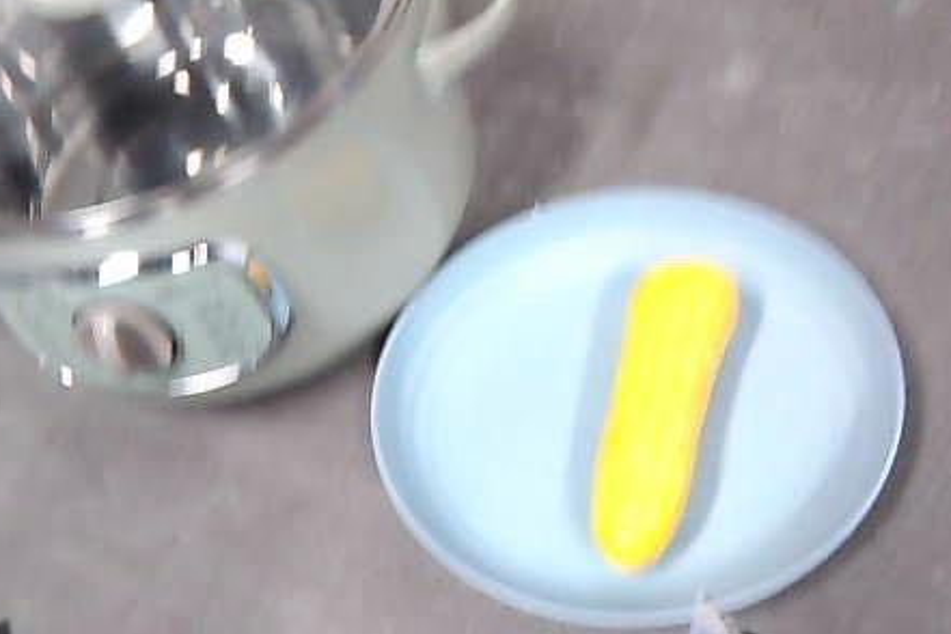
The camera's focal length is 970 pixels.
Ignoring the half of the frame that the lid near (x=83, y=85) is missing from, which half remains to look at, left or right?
left
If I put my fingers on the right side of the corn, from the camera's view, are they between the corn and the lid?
no
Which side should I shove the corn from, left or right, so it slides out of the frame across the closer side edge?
left
